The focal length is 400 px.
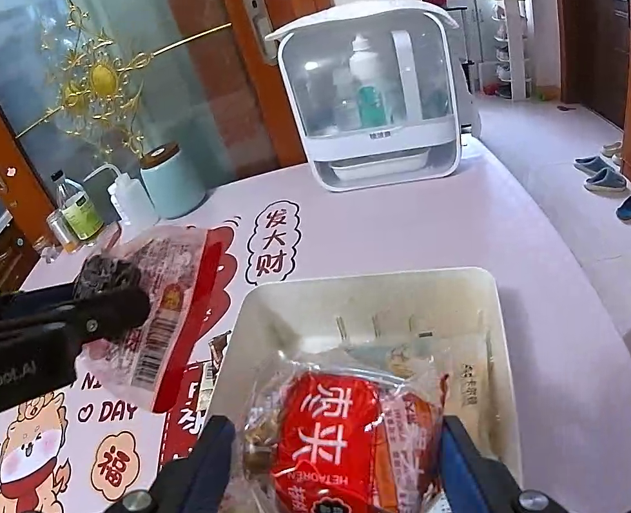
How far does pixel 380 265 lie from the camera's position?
511 millimetres

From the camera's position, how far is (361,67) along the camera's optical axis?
0.56 meters

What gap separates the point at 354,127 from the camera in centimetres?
61.5

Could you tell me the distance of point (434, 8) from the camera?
0.47 meters

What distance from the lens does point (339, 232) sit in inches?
23.22

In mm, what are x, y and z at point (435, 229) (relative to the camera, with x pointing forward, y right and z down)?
(538, 167, -41)

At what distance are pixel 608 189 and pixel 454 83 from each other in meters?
1.69

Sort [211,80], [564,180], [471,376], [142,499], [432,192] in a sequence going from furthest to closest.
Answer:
[564,180] → [211,80] → [432,192] → [471,376] → [142,499]

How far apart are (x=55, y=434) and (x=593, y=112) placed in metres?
3.47

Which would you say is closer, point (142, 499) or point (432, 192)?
point (142, 499)

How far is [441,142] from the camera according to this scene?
22.89 inches

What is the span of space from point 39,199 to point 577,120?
3.07 m

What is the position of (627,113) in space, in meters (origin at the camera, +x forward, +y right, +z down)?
(1.495, 1.596, -0.838)

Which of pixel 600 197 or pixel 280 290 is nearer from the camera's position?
pixel 280 290

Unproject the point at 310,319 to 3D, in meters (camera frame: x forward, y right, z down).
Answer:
(0.422, -0.005, 0.068)

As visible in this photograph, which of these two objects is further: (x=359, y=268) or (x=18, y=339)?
(x=359, y=268)

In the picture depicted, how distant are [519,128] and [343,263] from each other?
7.767 feet

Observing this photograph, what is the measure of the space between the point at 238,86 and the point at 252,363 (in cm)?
59.7

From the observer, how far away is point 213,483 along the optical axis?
8.6cm

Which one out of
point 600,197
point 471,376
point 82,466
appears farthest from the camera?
point 600,197

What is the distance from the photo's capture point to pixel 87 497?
0.35 m

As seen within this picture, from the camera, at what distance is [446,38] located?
19.28 inches
